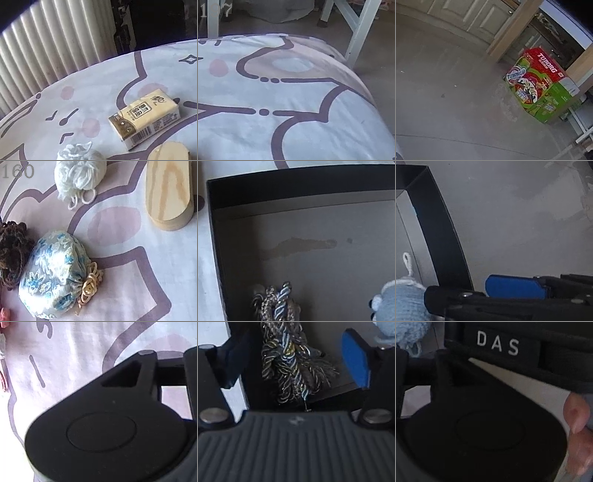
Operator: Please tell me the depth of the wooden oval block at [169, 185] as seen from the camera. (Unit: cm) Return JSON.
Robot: {"result_cm": 22.8}
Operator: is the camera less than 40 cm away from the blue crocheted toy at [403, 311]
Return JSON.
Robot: {"result": true}
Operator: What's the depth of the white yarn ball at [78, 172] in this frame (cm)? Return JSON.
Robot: {"result_cm": 20.2}
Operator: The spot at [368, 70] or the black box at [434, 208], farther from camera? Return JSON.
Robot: {"result": "spot at [368, 70]"}
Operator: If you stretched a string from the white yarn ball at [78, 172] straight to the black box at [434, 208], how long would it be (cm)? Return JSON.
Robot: {"result_cm": 35.3}
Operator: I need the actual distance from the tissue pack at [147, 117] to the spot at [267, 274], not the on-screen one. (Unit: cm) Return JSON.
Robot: {"result_cm": 22.5}
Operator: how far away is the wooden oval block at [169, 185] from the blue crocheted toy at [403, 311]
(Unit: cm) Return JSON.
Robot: {"result_cm": 23.1}
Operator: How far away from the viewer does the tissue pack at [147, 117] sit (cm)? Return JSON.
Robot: {"result_cm": 24.3}
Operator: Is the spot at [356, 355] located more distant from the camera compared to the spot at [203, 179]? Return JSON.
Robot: {"result": false}
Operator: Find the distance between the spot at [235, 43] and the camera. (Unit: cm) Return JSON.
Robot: {"result_cm": 33.0}
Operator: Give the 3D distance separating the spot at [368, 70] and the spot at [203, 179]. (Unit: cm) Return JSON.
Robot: {"result_cm": 68.7}
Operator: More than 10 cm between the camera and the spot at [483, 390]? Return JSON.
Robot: {"result": false}
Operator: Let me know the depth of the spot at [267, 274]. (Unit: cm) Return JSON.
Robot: {"result_cm": 24.2}
